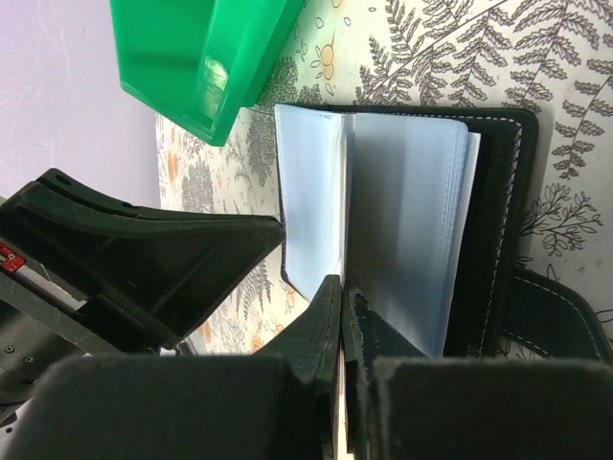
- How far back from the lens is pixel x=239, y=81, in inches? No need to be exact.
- 9 in
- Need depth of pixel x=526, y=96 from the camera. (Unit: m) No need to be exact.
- 0.11 m
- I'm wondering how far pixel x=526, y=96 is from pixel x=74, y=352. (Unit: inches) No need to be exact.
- 9 in
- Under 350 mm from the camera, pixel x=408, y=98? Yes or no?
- yes
